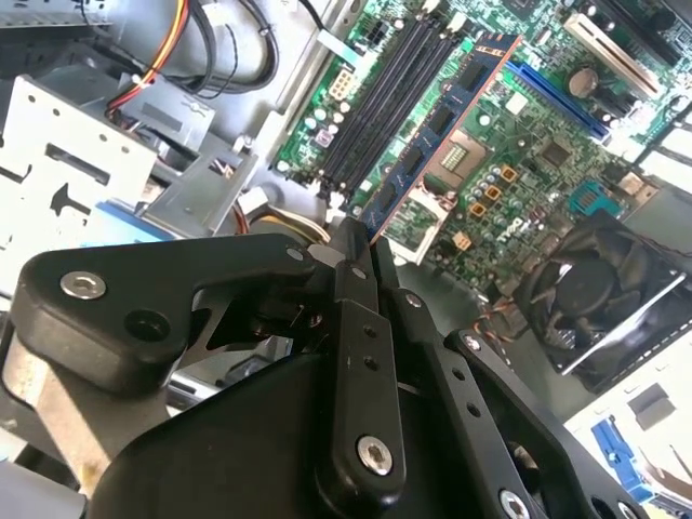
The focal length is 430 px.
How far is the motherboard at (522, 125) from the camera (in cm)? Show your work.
Actual size ≈ 25.0 cm
Edges: (355, 25), (646, 200)
Size in pixels = sqrt((646 - 355)^2 + (200 - 25)^2) = 340 px
Depth = focal length * actual size / size in pixels = 430 * 25.0 / 340 = 31.6 cm
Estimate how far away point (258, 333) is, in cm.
10.9
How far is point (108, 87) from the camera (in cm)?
28.0
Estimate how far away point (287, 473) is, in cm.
6.2
